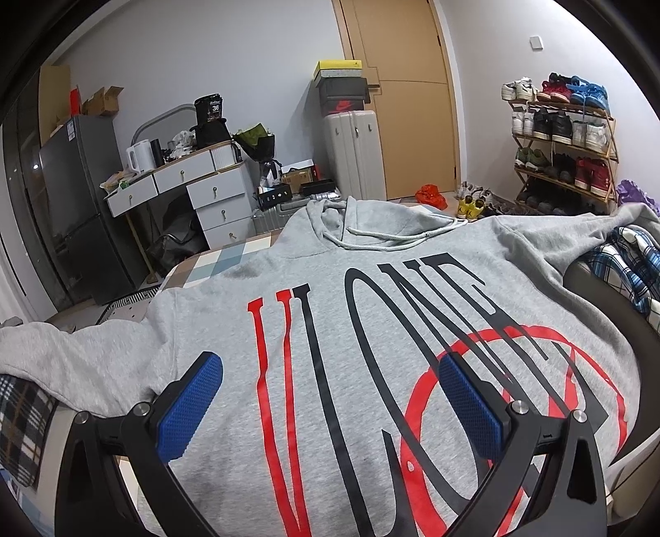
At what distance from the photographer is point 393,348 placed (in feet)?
0.803

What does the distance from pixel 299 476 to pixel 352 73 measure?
164.0cm

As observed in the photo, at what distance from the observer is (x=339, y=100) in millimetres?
1193

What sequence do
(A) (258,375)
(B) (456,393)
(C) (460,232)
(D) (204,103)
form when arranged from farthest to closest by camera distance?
(D) (204,103), (C) (460,232), (A) (258,375), (B) (456,393)

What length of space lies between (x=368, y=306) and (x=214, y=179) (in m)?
1.274

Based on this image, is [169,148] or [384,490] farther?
[169,148]

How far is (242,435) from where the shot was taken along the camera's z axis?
186 mm

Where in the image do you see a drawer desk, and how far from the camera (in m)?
(187, 171), 1.139 m

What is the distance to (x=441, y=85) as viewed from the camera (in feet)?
4.666

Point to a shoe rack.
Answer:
[565,145]

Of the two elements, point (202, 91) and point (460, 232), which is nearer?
point (460, 232)

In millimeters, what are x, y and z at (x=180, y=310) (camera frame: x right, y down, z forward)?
(-232, 43, 343)

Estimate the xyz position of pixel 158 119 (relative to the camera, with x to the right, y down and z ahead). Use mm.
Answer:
(-1207, -1149, 1189)

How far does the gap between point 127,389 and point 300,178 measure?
1208 mm

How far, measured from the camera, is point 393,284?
329 mm

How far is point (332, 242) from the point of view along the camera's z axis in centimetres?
42.7

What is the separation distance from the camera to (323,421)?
0.191 metres

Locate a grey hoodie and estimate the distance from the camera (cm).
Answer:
[371,298], 31.4 cm

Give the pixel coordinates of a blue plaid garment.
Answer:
(627, 264)

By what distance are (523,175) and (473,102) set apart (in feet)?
2.552

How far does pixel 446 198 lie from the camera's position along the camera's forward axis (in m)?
1.831
